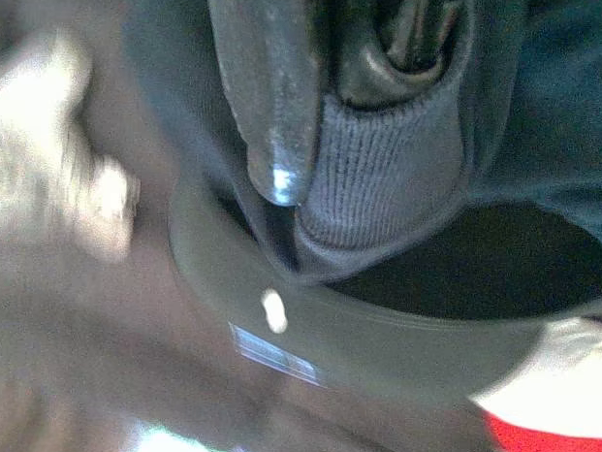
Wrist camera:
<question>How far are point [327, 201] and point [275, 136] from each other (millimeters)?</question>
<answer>~14 mm</answer>
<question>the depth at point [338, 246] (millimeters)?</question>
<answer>Approximately 75 mm.</answer>
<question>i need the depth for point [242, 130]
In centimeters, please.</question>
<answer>Somewhere near 6.2 cm.</answer>
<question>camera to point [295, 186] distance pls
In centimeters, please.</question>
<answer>Looks like 6.5 cm.</answer>
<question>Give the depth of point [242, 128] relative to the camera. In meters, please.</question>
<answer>0.062 m or so.</answer>
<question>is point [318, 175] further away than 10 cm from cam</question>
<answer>no</answer>
